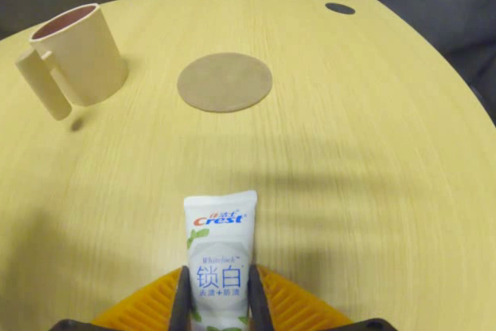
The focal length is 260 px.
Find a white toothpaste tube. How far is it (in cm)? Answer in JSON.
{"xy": [220, 215], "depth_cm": 15.4}
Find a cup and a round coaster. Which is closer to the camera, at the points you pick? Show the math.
Cup: at (72, 68), depth ≈ 19.1 cm
Round coaster: at (224, 84), depth ≈ 23.4 cm
Depths: 19.1 < 23.4
Closer to the camera: cup
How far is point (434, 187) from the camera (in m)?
0.161
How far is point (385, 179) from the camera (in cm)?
17.0
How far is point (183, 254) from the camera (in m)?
0.153
